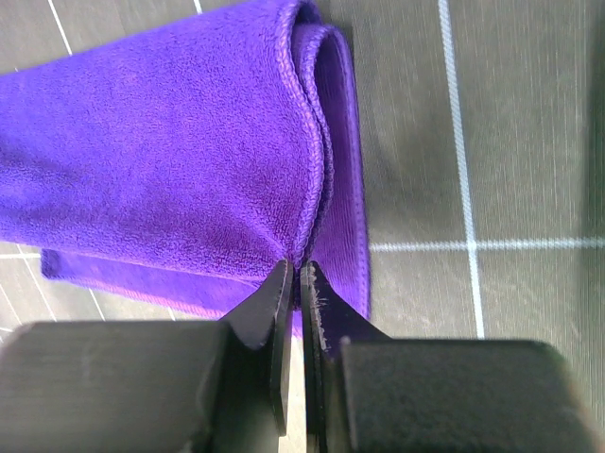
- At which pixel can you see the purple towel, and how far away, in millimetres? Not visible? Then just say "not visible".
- column 161, row 151, 195 mm
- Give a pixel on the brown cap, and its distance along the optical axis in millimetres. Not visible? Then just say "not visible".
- not visible
